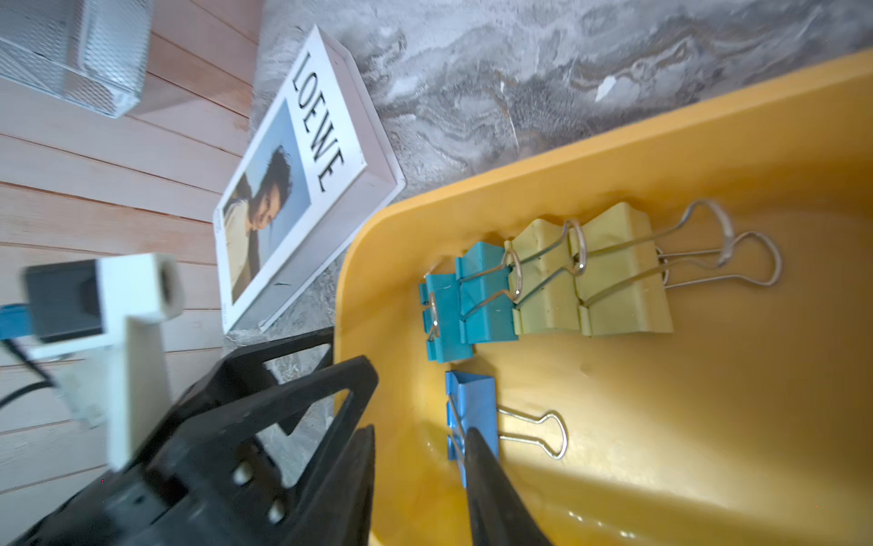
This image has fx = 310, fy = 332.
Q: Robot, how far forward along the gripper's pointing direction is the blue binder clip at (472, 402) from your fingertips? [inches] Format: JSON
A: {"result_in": 2}
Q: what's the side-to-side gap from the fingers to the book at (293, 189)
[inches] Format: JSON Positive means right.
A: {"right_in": -5}
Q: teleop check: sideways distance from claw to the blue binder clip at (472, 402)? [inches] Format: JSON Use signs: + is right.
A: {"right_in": 1}
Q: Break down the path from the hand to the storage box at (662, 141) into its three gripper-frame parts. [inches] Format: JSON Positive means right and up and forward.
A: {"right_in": 3, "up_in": 3, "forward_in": 2}
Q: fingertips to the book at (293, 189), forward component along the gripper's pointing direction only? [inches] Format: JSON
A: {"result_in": 8}
